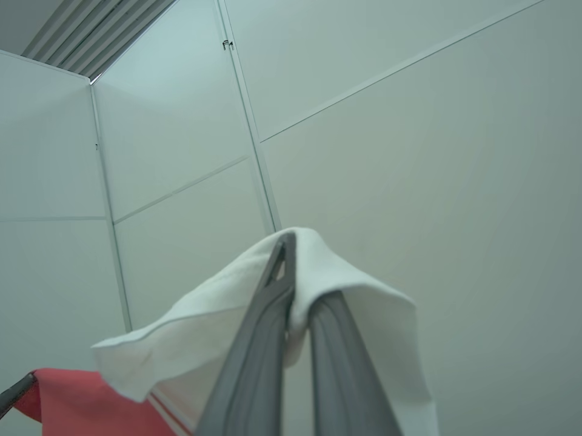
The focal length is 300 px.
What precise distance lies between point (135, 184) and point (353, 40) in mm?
725

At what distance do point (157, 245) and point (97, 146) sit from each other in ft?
1.47

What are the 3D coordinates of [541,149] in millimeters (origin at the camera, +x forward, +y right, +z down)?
(446, 375, -103)

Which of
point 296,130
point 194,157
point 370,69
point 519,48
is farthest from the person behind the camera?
point 194,157

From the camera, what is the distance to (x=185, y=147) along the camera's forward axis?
80.0 centimetres

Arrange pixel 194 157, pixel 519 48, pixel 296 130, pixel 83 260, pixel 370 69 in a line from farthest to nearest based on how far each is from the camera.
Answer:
pixel 83 260, pixel 194 157, pixel 296 130, pixel 370 69, pixel 519 48

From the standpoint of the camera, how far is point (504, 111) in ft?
1.53

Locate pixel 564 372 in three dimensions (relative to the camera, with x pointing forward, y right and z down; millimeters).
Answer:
(433, 404, 229)

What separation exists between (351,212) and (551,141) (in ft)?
1.06

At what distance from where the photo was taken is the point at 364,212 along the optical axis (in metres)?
0.57

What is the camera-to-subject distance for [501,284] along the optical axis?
47.3cm

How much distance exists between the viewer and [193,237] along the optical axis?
802 millimetres

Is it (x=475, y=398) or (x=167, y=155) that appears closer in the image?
(x=475, y=398)

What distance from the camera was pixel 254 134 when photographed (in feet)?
2.28

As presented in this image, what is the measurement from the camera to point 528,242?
45.4cm

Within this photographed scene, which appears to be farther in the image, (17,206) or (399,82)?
(17,206)

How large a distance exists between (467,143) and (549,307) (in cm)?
27.9

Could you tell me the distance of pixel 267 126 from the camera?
26.74 inches

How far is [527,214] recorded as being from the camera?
0.46 meters

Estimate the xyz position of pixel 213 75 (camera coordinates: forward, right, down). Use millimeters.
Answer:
(737, -190, -352)

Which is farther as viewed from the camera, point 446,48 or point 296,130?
point 296,130

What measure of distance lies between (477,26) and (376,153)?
25.5 centimetres

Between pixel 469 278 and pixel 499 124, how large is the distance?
24.9 cm
